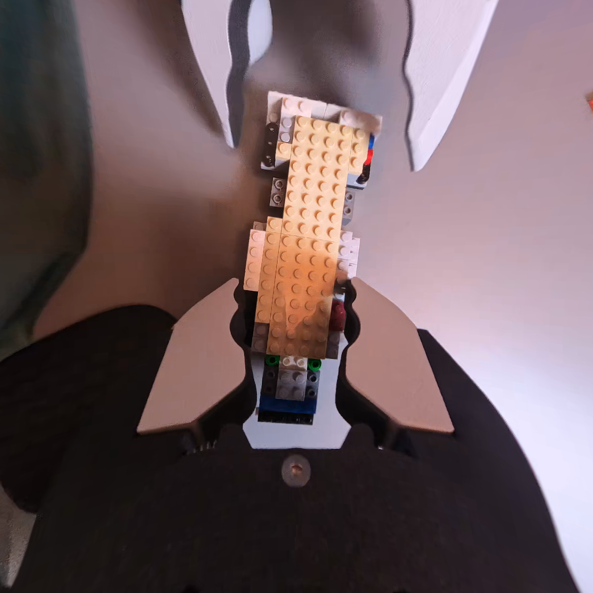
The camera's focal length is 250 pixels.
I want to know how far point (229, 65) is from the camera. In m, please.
0.112 m
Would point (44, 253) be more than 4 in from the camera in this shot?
Yes
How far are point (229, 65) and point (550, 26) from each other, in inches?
7.3 in
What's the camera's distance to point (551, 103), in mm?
145 mm
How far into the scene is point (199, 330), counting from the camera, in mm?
91 mm
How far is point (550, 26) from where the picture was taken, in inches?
5.6 in
